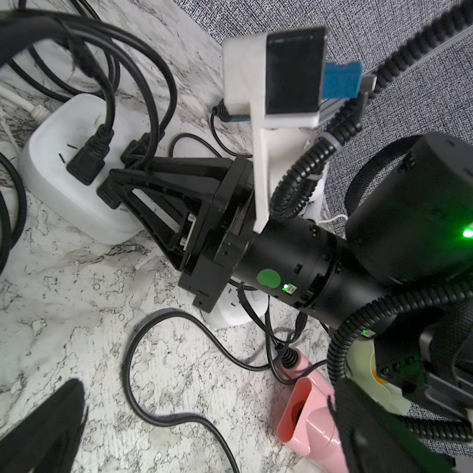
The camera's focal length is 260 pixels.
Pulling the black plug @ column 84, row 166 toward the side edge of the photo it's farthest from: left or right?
right

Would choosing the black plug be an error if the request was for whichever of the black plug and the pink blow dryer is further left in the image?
no

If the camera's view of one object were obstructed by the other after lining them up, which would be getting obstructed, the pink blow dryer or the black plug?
the pink blow dryer

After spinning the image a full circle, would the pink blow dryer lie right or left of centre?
right

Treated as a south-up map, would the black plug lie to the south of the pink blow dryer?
yes

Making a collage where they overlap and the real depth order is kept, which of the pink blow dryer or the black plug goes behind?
the pink blow dryer

